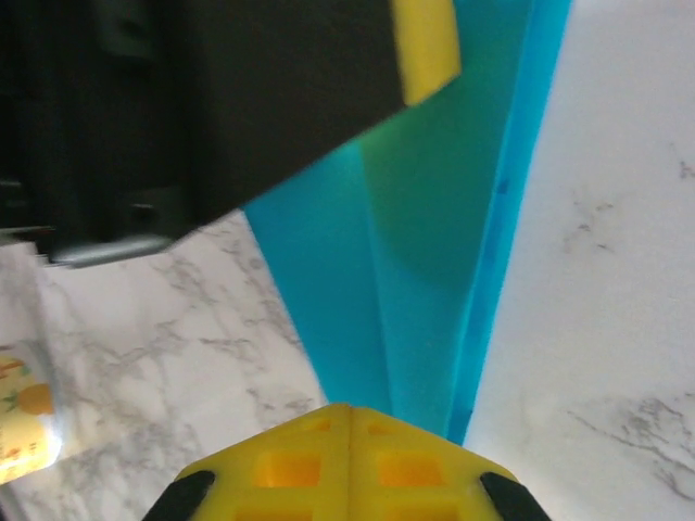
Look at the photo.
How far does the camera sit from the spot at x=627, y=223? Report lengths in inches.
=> Around 3.3 in
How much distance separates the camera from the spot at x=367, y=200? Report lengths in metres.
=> Around 0.114 m
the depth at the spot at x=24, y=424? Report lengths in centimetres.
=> Around 21.2 cm
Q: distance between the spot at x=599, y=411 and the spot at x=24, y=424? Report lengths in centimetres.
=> Around 25.2 cm
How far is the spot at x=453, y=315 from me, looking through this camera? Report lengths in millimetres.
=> Around 104 mm
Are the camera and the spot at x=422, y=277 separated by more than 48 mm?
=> Yes
